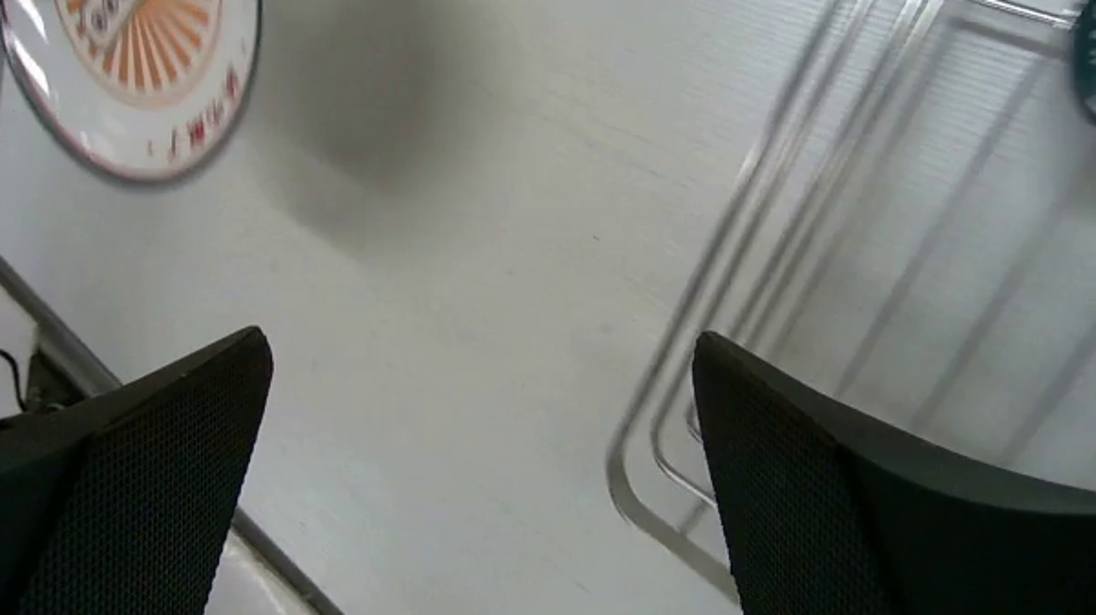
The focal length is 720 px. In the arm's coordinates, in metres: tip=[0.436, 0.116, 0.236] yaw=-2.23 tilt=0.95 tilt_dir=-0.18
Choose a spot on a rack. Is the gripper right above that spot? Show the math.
Rack: at (899, 250)
Going straight down, the gripper lands at: (755, 274)
Error right in the picture ≈ 0.059 m
Error up in the picture ≈ 0.013 m
Picture right, in the arm's axes = (cos(yaw), sin(yaw)) = (cos(-2.23), sin(-2.23)) = (-0.612, -0.790)
Picture up, in the arm's axes = (-sin(yaw), cos(yaw)) = (0.790, -0.612)
Move = error right × picture right + error up × picture up = 0.059 × (-0.612, -0.790) + 0.013 × (0.790, -0.612) = (-0.026, -0.055) m
Goal = tip + move = (0.436, 0.116) + (-0.026, -0.055) = (0.410, 0.061) m
Distance to move = √((-0.026)² + (-0.055)²) = 0.061 m
Lined up (within 0.02 m)? 0.061 ≥ 0.02, so no
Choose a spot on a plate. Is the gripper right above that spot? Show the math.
Plate: at (132, 59)
Going straight down, the gripper lands at: (755, 274)
Error right in the picture ≈ -0.239 m
Error up in the picture ≈ 0.096 m
Picture right, in the arm's axes = (cos(yaw), sin(yaw)) = (cos(-2.23), sin(-2.23)) = (-0.612, -0.790)
Picture up, in the arm's axes = (-sin(yaw), cos(yaw)) = (0.790, -0.612)
Move = error right × picture right + error up × picture up = -0.239 × (-0.612, -0.790) + 0.096 × (0.790, -0.612) = (0.222, 0.130) m
Goal = tip + move = (0.436, 0.116) + (0.222, 0.130) = (0.658, 0.246) m
Distance to move = √(0.222² + 0.130²) = 0.257 m
Lined up (within 0.02 m)? 0.257 ≥ 0.02, so no
